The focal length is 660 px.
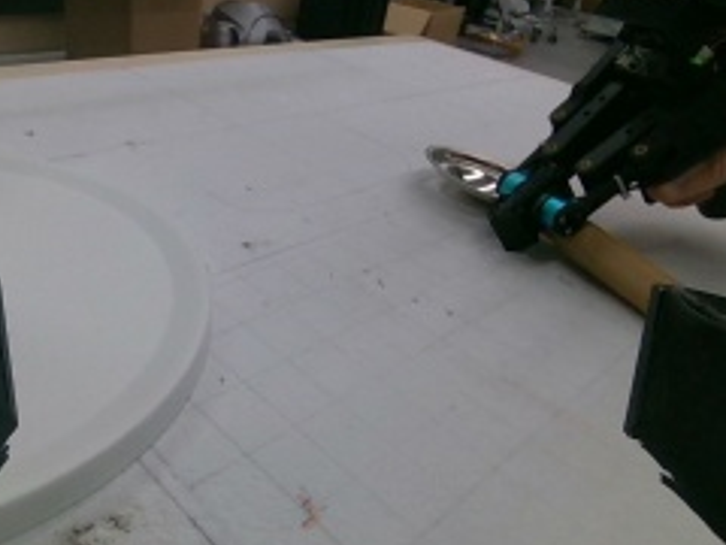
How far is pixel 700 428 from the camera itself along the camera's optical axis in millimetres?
88

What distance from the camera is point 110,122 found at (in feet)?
1.28

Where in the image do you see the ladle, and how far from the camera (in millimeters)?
(600, 264), 328 millimeters

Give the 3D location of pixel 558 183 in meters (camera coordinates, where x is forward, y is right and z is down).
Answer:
(0.335, 0.092, -0.043)

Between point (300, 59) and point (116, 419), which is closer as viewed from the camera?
point (116, 419)

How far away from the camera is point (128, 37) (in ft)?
7.38

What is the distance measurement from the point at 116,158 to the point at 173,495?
229 millimetres

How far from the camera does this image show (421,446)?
0.685ft

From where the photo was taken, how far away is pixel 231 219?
1.016 feet

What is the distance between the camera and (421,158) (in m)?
0.45

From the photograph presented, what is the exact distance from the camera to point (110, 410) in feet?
0.56

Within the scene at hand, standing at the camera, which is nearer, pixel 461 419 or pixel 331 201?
pixel 461 419

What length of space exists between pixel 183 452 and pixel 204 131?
0.898 ft

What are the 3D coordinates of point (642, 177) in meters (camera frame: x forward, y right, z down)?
(0.329, 0.127, -0.044)

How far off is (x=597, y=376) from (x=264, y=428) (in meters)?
0.14

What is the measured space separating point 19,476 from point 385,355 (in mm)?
135

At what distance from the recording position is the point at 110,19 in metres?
2.28

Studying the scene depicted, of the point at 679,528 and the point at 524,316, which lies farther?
the point at 524,316
